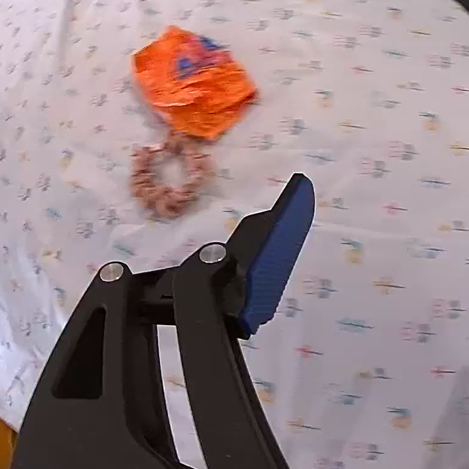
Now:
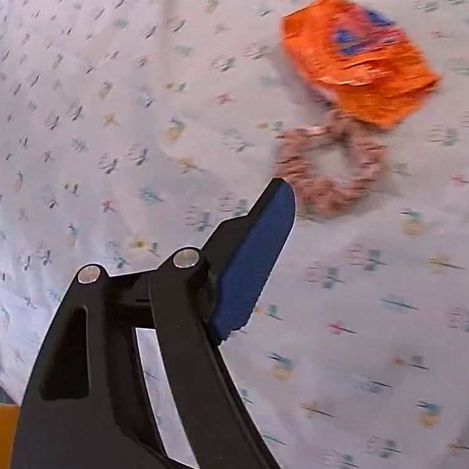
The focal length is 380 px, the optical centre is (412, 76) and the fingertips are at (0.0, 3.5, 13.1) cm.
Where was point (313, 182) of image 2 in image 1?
[155, 189]
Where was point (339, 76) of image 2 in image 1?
[168, 100]
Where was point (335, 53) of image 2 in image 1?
[175, 80]
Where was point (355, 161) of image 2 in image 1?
[186, 169]
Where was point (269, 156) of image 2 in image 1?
[128, 172]
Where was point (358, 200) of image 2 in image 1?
[189, 202]
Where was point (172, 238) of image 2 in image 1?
[69, 246]
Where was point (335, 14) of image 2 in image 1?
[179, 45]
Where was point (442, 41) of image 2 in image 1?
[269, 55]
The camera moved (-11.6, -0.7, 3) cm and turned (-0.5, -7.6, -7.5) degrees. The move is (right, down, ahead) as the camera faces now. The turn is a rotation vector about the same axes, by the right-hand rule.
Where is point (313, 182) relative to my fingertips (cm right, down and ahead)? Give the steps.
Same point in image 1: (155, 189)
Lens distortion: too large to triangulate
Depth by eye: about 24.1 cm
Right of the camera: about -6.6 cm
Down from the camera: about 7.1 cm
From the fingertips = (right, down, depth) - fingertips = (-6.6, 7.1, 24.1) - (0.0, 3.5, 13.1) = (-6.6, 3.6, 11.0) cm
Would the fingertips close on that exact spot? no
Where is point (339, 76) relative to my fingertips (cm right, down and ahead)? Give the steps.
Same point in image 1: (168, 100)
Lens distortion: too large to triangulate
Depth by eye: about 26.7 cm
Right of the camera = (x - centre x) * depth / focal length = (339 - 412) * 26.7 / 380 = -5.1 cm
Down from the camera = (y - centre y) * depth / focal length = (76 - 76) * 26.7 / 380 = 0.0 cm
From the fingertips = (right, down, depth) - fingertips = (-5.1, 0.0, 26.7) - (0.0, 3.5, 13.1) = (-5.1, -3.5, 13.6) cm
Would the fingertips close on that exact spot? no
